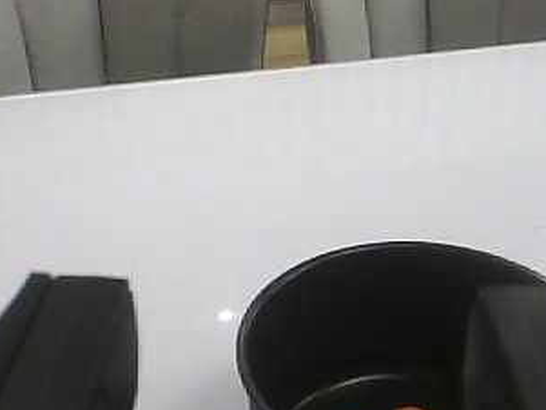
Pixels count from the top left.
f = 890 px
Input: Find the distance between the spot at pixel [202, 224] and the spot at pixel [62, 48]. Report lengths in cm. Round it.
Output: 79 cm
Input: Compute the depth of the spot at pixel [26, 240] in camera coordinates. Report lengths in cm. Round it.
Output: 69 cm
Input: Let me know the depth of the spot at pixel [146, 118]. Report lengths in cm. Round it.
Output: 89 cm
Input: Which one is closer up, the spot at pixel [274, 189] or the spot at pixel [537, 20]?
Output: the spot at pixel [274, 189]
Input: In this photo, does the spot at pixel [202, 224] lie less than 50 cm from the point the shot was taken from?
Output: no
Input: How far does the spot at pixel [26, 240] sit from the spot at pixel [274, 189] in cm? Round it.
Output: 20 cm
Input: Please report the distance between the lens and the spot at pixel [354, 341]. Report lengths in cm. Round it.
Output: 51 cm
